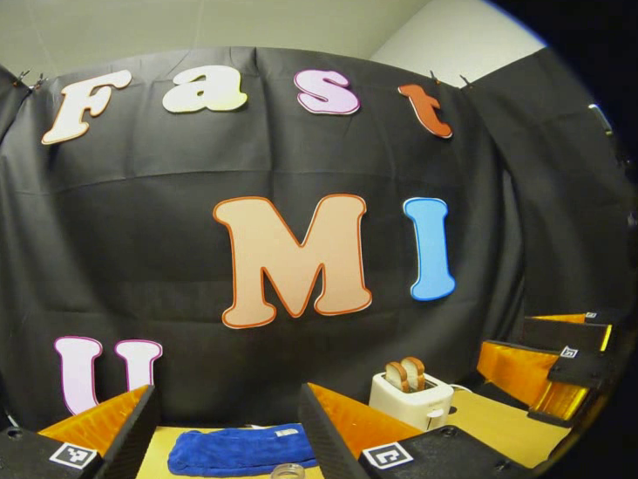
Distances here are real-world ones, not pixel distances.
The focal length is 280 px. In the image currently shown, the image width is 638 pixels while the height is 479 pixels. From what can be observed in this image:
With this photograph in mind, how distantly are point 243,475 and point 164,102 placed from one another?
3.306ft

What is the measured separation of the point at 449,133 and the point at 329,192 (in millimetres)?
569

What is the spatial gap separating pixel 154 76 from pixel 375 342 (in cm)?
105.6

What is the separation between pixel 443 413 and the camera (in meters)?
0.392

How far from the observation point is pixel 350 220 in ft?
2.133

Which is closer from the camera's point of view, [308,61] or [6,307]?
[6,307]

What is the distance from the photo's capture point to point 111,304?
0.466m

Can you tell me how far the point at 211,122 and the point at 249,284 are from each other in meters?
0.463

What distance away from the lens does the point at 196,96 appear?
62.6 cm

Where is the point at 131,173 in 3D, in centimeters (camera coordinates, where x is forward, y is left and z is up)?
(52.4, 42.0, 19.0)

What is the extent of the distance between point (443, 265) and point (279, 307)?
46.1cm

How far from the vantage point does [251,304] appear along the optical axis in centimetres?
55.0

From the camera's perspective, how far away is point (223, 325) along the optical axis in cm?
53.3

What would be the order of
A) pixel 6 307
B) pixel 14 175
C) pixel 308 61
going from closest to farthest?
pixel 6 307 < pixel 14 175 < pixel 308 61

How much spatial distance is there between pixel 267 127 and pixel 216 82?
0.808 feet

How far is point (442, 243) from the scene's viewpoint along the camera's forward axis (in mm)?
724

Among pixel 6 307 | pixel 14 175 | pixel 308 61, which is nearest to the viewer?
pixel 6 307

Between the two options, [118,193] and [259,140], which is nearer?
[118,193]

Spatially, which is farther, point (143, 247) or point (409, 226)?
point (409, 226)

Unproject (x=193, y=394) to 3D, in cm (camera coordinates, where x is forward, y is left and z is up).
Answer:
(48.9, 25.7, -40.0)

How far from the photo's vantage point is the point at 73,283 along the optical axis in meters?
0.441

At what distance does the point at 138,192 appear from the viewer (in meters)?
0.522

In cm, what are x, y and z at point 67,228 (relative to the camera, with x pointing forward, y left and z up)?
(45.4, 57.3, 4.8)
